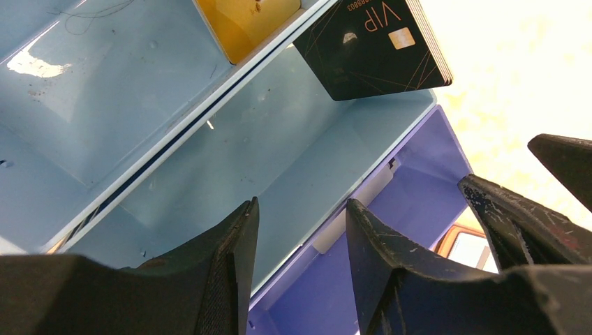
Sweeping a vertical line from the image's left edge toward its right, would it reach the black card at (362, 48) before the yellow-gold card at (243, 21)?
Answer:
no
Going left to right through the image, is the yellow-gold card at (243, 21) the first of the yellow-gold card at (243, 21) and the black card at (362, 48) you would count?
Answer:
yes
